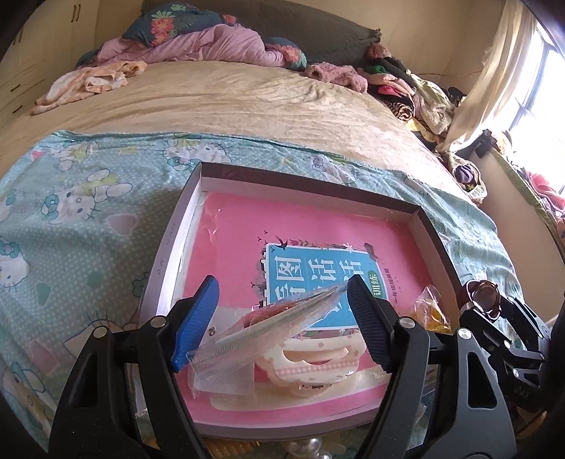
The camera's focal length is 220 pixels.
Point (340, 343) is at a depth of 13 centimetres.
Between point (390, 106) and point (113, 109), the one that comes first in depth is point (113, 109).
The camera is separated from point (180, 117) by 35 centimetres.
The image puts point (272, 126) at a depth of 40 centimetres.
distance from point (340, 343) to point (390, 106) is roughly 161 centimetres
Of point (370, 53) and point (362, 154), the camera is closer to point (362, 154).
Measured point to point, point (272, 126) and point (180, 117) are 18 centimetres apart.
